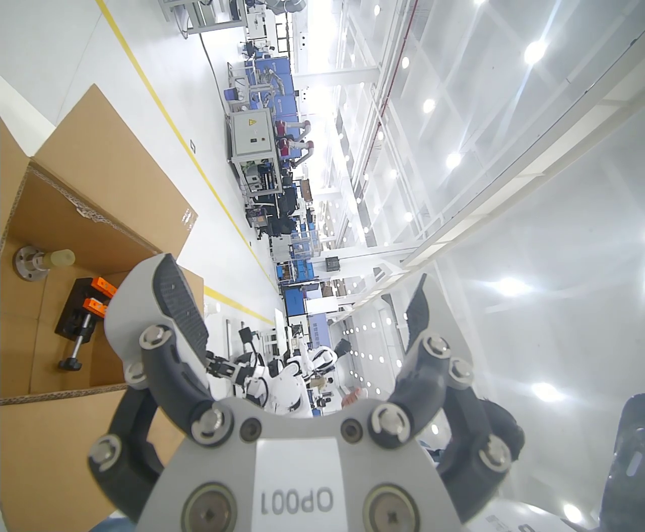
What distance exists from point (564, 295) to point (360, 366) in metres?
4.539

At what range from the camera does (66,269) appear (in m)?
0.412

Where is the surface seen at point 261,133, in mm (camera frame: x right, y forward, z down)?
(-631, 3339, -1812)

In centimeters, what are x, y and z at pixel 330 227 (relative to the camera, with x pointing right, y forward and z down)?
(57.5, 581.0, -84.8)

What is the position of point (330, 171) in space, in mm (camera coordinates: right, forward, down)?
(542, 5548, -2115)

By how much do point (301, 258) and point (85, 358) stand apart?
4974mm

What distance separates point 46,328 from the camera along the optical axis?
356 mm

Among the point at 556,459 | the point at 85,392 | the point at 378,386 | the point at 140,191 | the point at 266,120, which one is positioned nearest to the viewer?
the point at 85,392

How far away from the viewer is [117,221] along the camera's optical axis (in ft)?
1.135

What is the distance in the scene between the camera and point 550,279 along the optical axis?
7.098 ft

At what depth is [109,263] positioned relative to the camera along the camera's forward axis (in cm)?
44.5

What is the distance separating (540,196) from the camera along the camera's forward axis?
7.074 ft

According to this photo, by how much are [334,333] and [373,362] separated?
116.5 centimetres

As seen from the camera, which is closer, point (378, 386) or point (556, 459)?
point (556, 459)

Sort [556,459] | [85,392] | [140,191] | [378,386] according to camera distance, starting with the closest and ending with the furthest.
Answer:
[85,392] → [140,191] → [556,459] → [378,386]

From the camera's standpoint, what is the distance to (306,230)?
5.273 metres

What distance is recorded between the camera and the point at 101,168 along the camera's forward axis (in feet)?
1.006

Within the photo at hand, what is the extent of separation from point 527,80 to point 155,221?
10.565 feet

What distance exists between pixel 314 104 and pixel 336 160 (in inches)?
60.33

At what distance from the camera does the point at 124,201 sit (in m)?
0.350

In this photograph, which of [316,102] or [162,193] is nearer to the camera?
[162,193]

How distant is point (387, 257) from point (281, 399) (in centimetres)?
440.4

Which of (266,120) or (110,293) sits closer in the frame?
(110,293)
